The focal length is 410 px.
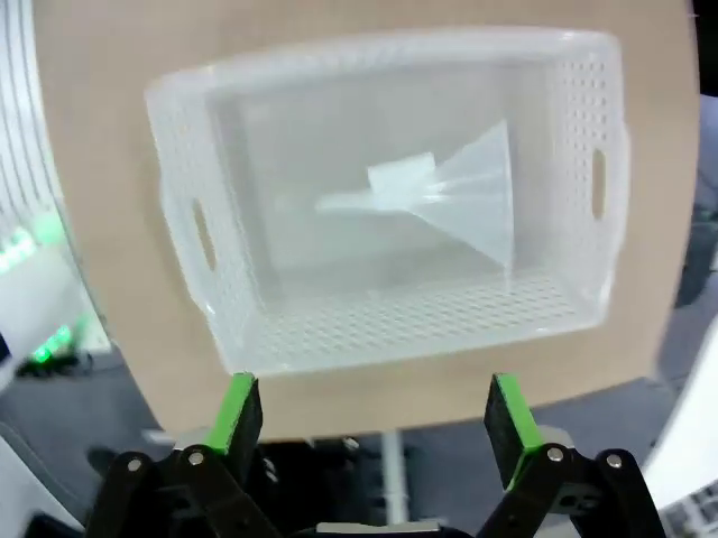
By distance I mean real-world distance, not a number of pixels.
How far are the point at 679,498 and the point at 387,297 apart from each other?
92.3 cm

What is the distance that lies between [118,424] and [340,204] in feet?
5.881

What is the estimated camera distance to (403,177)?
0.302 m

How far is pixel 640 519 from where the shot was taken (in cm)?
6.4

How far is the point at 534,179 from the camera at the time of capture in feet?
1.002

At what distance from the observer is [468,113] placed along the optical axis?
28.1cm

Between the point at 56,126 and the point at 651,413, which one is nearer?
the point at 56,126

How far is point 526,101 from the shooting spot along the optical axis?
277 mm

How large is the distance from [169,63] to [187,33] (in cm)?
2.7

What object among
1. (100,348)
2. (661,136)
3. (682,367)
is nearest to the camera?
(661,136)

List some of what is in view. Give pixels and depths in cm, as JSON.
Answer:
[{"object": "basket", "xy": [381, 52], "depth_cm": 22.5}]

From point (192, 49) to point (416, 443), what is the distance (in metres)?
1.638

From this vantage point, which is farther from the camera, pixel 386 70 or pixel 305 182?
pixel 305 182

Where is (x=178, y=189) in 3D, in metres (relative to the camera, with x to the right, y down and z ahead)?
(-0.112, -0.053, 0.230)

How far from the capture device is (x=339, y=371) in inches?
15.09

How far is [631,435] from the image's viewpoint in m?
1.616

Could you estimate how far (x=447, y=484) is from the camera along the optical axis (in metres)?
1.768

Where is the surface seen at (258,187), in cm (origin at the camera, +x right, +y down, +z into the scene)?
(-7.9, -6.8, 30.1)
